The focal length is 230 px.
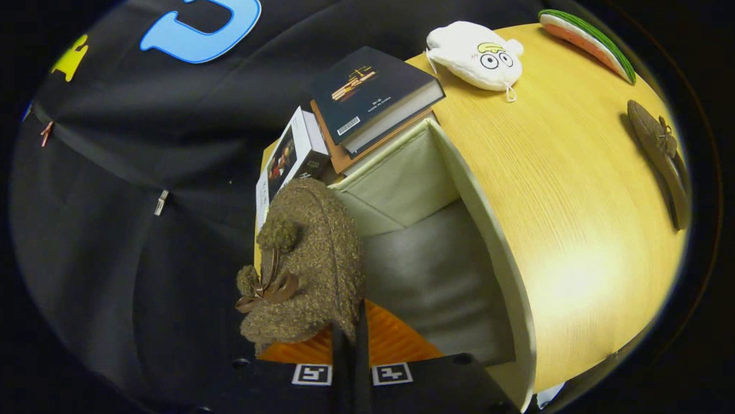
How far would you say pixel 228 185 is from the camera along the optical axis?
83.4 centimetres

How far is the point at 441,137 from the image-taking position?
16.4 cm

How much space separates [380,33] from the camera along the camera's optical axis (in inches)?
19.35

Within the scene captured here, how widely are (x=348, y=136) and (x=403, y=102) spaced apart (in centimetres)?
9.2

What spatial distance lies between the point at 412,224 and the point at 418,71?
252 mm

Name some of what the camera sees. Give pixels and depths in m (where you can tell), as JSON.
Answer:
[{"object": "wooden table", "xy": [567, 177]}, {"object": "fuzzy brown shoe", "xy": [306, 264], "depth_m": 0.131}, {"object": "white plush toy", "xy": [476, 55], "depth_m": 0.272}, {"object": "open storage box", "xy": [486, 221]}, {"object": "watermelon-slice toy", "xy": [588, 43]}]

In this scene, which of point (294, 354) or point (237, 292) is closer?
point (294, 354)

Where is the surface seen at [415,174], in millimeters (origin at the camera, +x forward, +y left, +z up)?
(220, -46, 36)

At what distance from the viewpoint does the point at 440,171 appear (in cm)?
22.9

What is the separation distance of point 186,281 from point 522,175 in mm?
982

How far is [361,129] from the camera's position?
0.989ft

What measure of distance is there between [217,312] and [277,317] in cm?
82.2

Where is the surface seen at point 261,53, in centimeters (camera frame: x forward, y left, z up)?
(46.7, 28.7, 49.7)

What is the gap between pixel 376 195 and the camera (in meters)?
0.24

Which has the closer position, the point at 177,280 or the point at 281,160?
the point at 281,160

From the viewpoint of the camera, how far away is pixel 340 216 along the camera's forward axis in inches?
5.95

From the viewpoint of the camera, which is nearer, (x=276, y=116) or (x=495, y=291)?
(x=495, y=291)

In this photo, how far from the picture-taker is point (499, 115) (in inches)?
12.40
